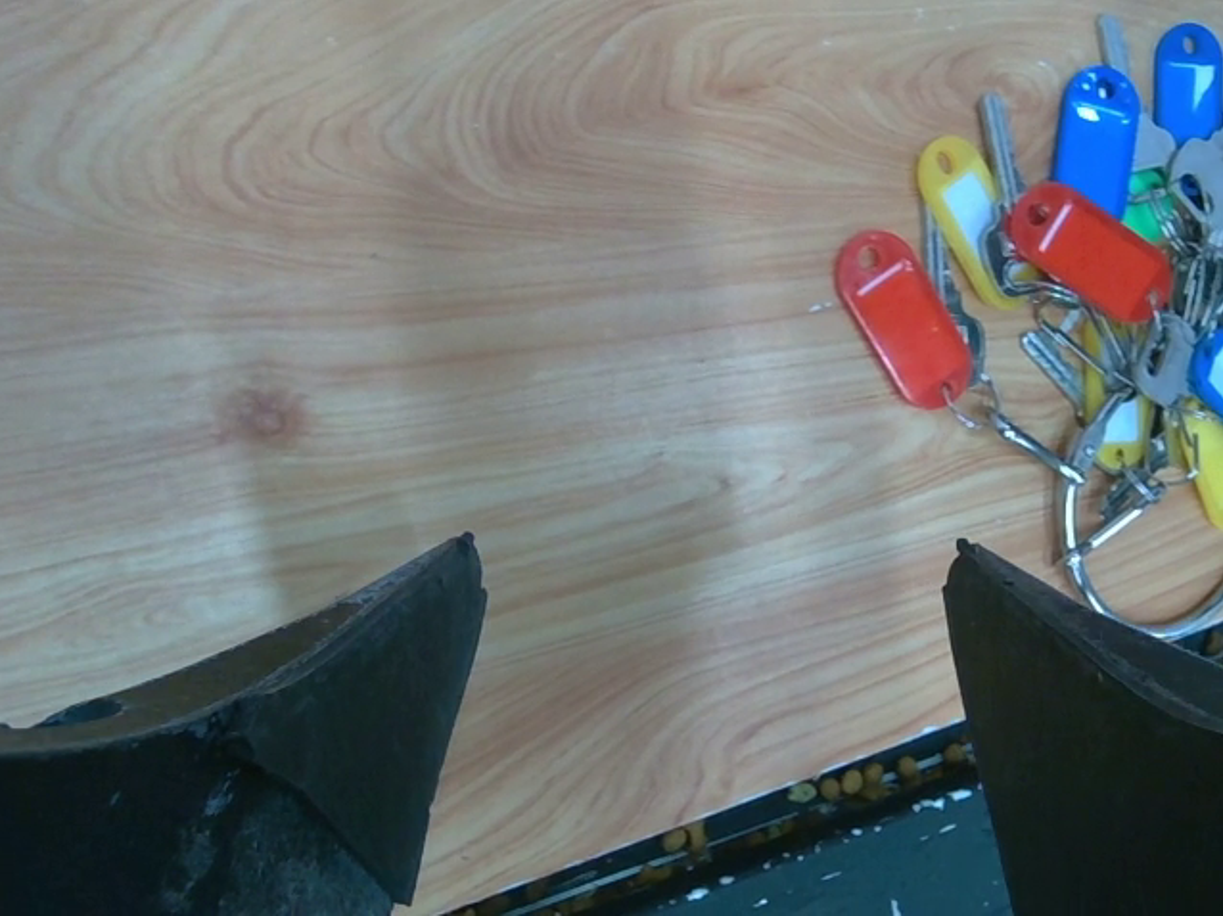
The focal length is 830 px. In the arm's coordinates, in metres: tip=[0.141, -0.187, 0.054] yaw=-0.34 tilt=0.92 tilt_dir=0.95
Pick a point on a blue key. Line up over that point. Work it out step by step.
Blue key: pixel (1097, 131)
Going straight down, the gripper lands at: (645, 534)
Offset right in the image ≈ 0.122 m
Offset up in the image ≈ 0.107 m
Image right, in the arm's axes = (cos(yaw), sin(yaw)) = (cos(-0.34), sin(-0.34)) = (0.943, -0.333)
Image up, in the arm's axes = (-sin(yaw), cos(yaw)) = (0.333, 0.943)
Move = offset right × image right + offset up × image up = 0.122 × (0.943, -0.333) + 0.107 × (0.333, 0.943) = (0.151, 0.060) m
Goal = tip + move = (0.141, -0.187) + (0.151, 0.060) = (0.292, -0.127) m
Distance to move = √(0.151² + 0.060²) = 0.162 m
Already lined up (within 0.02 m)? 0.162 ≥ 0.02, so no
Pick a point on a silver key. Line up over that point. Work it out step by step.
Silver key: pixel (1154, 140)
Going straight down, the gripper lands at: (645, 534)
Offset right in the image ≈ 0.146 m
Offset up in the image ≈ 0.109 m
Image right, in the arm's axes = (cos(yaw), sin(yaw)) = (cos(-0.34), sin(-0.34)) = (0.943, -0.333)
Image up, in the arm's axes = (-sin(yaw), cos(yaw)) = (0.333, 0.943)
Move = offset right × image right + offset up × image up = 0.146 × (0.943, -0.333) + 0.109 × (0.333, 0.943) = (0.174, 0.054) m
Goal = tip + move = (0.141, -0.187) + (0.174, 0.054) = (0.315, -0.133) m
Distance to move = √(0.174² + 0.054²) = 0.182 m
Already lined up (within 0.02 m)? 0.182 ≥ 0.02, so no
